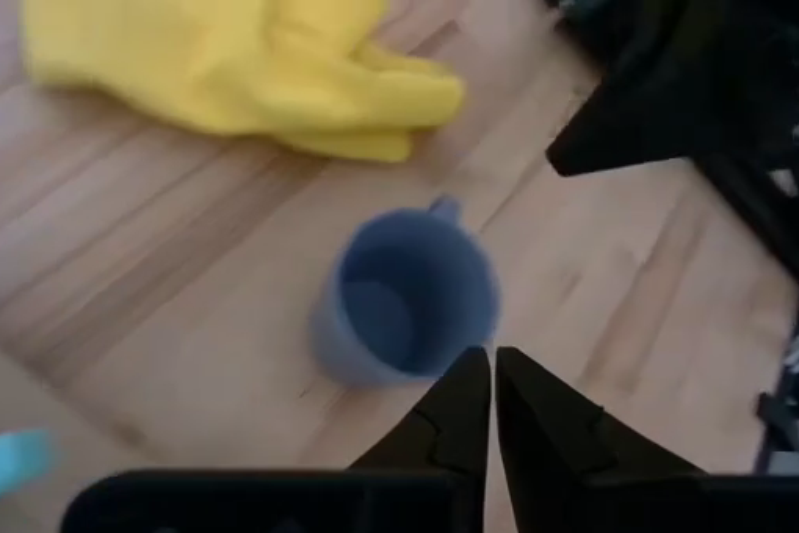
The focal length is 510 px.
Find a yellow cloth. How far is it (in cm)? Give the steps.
Pixel: (267, 68)
Edge pixels: (35, 80), (459, 80)
Apparent size = 459 - 35 = 424 px
Physical size ≈ 25.0 cm
Distance = focal length × physical size / apparent size = 510 × 25.0 / 424 = 30.1 cm
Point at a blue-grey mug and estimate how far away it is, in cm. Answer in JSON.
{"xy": [406, 308], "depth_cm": 34.2}
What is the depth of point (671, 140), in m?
0.190
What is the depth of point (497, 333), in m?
0.380
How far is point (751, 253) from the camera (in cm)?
55.5
